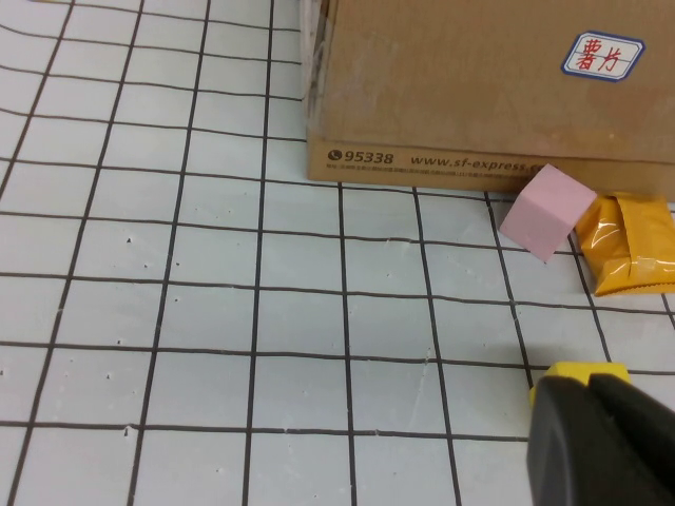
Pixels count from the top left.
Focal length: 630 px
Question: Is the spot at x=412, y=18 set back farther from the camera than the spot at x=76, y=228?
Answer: nope

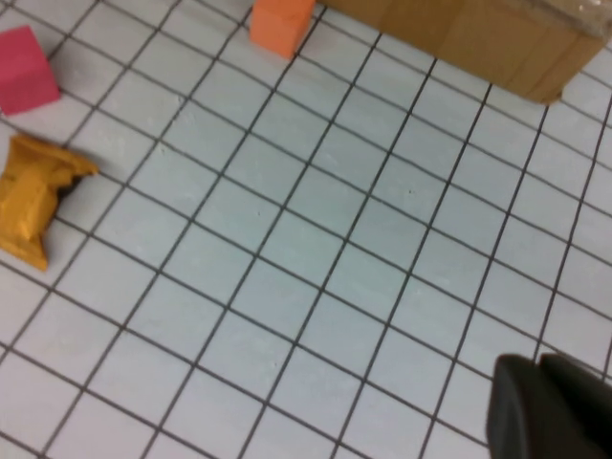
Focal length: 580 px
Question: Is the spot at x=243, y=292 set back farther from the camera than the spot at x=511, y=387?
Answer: yep

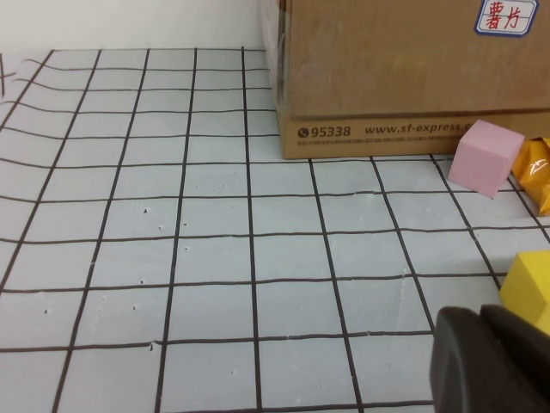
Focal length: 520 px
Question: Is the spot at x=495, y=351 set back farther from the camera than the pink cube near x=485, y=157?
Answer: nope

